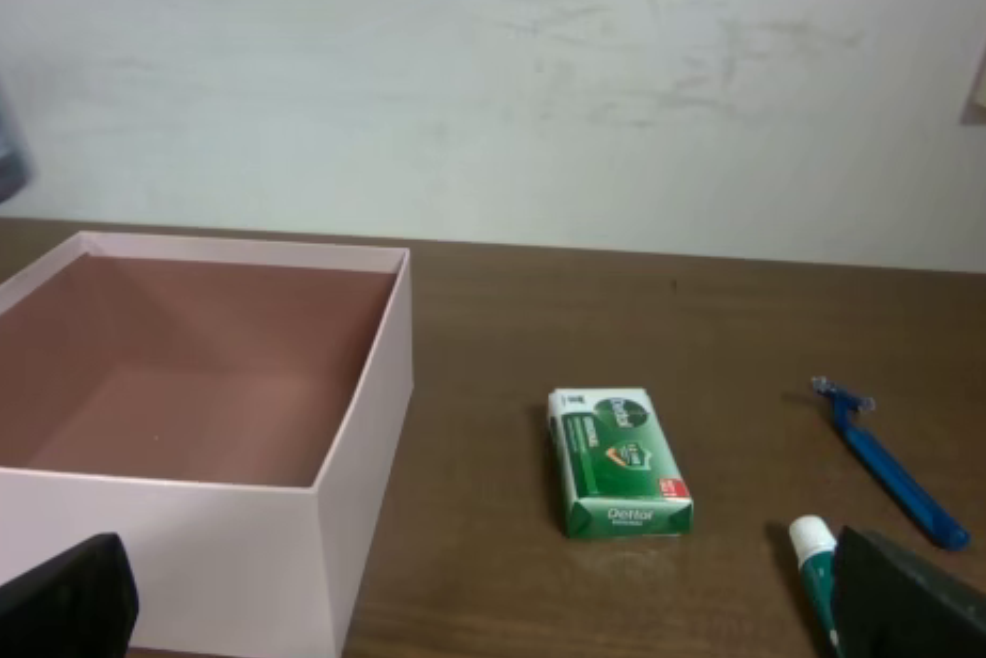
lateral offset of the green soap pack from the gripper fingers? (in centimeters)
right by 7.2cm
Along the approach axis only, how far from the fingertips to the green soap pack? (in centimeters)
about 18.3cm
